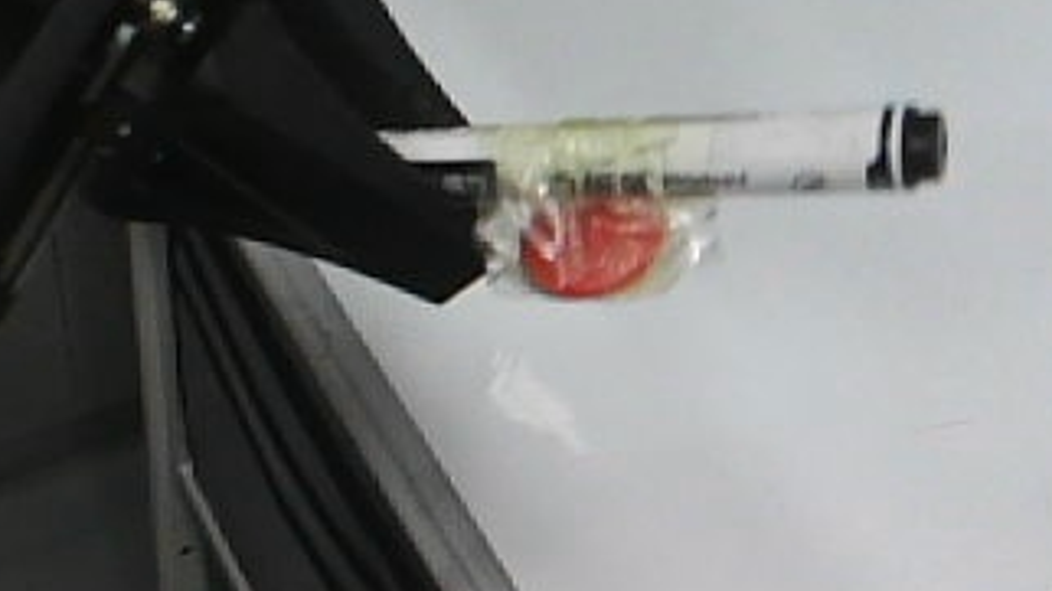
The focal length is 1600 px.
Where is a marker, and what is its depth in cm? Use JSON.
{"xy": [818, 151], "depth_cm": 26.5}
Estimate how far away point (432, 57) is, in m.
0.545
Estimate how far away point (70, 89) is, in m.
0.258
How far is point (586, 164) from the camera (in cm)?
28.9
